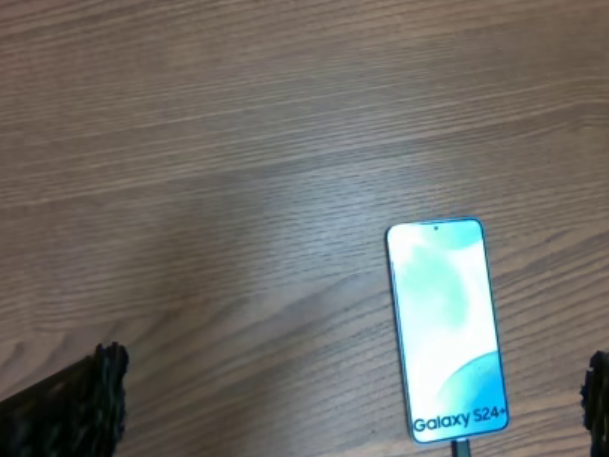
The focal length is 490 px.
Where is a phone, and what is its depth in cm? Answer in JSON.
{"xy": [454, 378], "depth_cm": 35.4}
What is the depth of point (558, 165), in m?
0.400
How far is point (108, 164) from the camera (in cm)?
34.2
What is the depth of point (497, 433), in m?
0.362
